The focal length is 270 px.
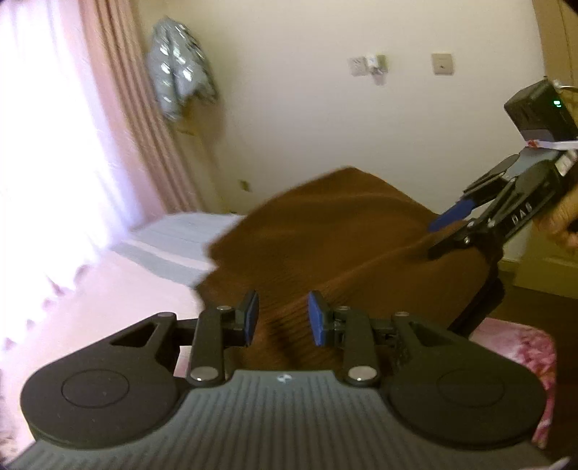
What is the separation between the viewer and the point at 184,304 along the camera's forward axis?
2.088ft

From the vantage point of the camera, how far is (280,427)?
0.044m

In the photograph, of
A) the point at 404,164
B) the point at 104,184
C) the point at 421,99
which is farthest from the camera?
the point at 104,184

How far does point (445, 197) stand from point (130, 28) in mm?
1994

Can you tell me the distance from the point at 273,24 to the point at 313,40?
0.216m

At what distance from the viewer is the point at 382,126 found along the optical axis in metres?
1.029

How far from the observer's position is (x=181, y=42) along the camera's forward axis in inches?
45.57

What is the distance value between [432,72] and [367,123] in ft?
1.227

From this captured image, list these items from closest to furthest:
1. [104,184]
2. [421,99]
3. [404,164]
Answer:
[421,99] → [404,164] → [104,184]

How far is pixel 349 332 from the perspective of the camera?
84 millimetres

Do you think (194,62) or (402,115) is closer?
(402,115)

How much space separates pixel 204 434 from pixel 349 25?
3.926ft

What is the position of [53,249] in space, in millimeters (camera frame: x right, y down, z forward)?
(-1387, 105, 1167)

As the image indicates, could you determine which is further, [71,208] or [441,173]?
[71,208]

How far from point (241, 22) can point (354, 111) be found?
72.9cm

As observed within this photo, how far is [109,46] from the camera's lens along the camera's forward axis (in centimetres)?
100.6

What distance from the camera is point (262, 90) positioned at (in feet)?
4.034

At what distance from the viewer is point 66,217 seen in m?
1.196

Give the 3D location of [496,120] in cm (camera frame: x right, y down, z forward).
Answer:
(81.1, -42.5, 72.8)

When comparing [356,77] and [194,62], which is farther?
[194,62]

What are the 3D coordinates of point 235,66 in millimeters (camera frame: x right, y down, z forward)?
(-261, -867, 1210)

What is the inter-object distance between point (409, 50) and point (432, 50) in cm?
9.3

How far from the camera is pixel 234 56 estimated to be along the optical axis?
1172 mm
